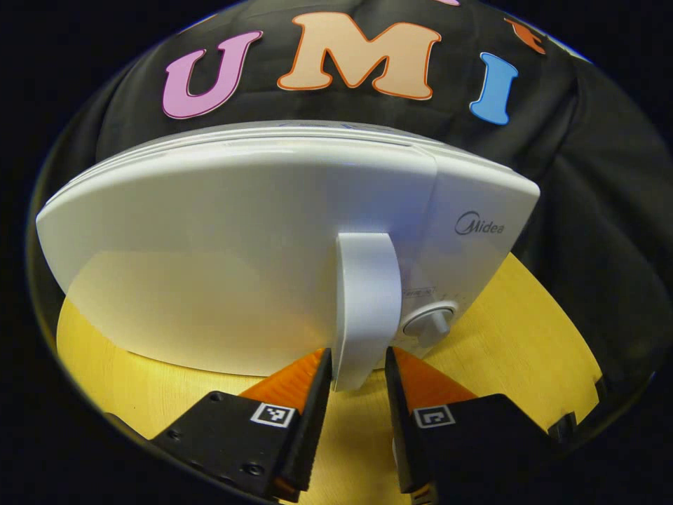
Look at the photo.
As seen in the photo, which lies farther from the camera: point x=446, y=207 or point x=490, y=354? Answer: point x=490, y=354
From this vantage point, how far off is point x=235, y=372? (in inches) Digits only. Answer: 7.2
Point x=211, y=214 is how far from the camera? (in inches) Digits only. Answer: 3.0
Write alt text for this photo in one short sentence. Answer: A robot gripper reaches toward the handle of a white Midea appliance on a yellow wooden surface.
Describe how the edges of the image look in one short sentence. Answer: The corners and outer edges are black, framing a rounded fisheye view.
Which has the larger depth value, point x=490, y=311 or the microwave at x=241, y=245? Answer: point x=490, y=311
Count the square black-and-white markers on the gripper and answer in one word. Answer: Two
